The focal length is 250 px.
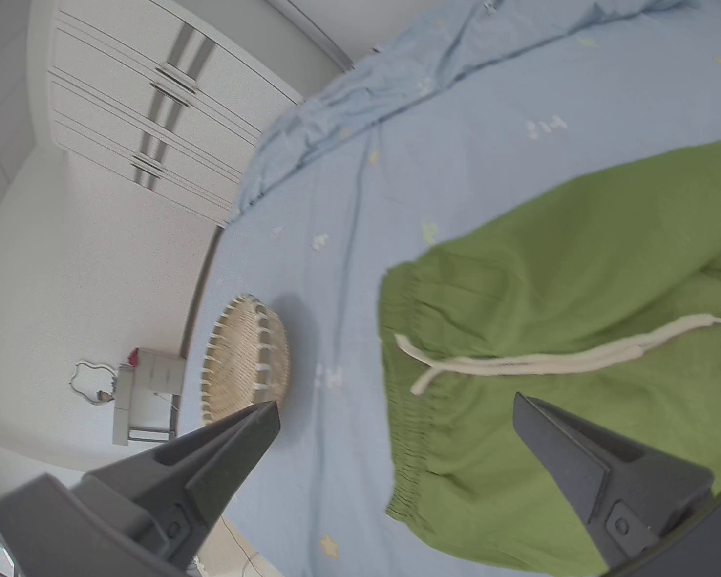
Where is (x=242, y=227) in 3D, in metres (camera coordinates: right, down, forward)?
(-0.445, -0.223, 0.893)

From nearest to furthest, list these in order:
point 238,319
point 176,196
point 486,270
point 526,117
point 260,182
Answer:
point 486,270 < point 526,117 < point 238,319 < point 260,182 < point 176,196

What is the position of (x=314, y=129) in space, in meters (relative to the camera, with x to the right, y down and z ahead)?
(-0.132, -0.426, 0.610)

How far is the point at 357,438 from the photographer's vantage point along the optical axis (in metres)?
0.275

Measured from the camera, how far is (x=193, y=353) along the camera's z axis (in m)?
0.816

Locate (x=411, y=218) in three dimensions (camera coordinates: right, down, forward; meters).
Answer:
(0.068, -0.095, 0.328)

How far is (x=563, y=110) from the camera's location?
0.686ft

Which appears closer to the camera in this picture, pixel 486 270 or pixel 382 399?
pixel 486 270

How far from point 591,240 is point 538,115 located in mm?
227

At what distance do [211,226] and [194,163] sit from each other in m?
0.852

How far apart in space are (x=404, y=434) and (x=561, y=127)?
38.2cm

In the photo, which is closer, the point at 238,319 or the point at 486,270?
the point at 486,270

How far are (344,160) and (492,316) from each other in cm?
48.9

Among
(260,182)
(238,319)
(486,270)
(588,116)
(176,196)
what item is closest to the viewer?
(486,270)

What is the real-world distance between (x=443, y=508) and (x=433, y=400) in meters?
0.099

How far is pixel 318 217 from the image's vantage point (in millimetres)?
500

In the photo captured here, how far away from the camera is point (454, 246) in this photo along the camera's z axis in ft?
0.572

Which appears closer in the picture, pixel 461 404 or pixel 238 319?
pixel 461 404

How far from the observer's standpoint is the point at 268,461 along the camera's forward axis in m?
0.372

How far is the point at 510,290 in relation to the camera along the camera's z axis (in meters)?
0.144

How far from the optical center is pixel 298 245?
51.9 centimetres

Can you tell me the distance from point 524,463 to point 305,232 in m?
0.507

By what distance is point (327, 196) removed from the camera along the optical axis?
51.0 centimetres
